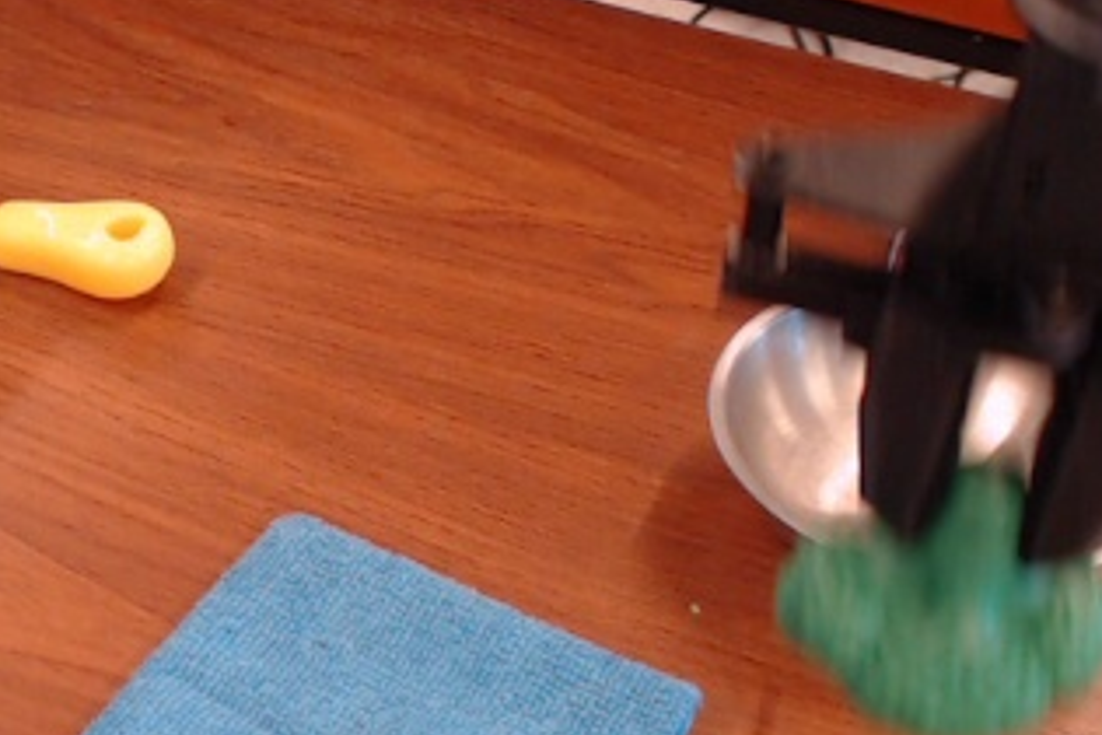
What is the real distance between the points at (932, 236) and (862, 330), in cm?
2.8
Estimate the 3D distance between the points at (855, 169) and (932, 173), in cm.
1.2
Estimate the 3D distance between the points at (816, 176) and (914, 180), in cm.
1.5
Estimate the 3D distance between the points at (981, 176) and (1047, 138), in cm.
2.9
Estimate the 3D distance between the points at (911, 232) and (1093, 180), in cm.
2.9
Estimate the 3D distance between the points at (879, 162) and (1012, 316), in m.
0.032
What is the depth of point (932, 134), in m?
0.333
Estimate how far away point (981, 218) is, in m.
0.313
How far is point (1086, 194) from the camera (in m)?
0.301
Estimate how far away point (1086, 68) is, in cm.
27.8
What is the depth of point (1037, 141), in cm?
29.8
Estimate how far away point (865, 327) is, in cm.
34.2
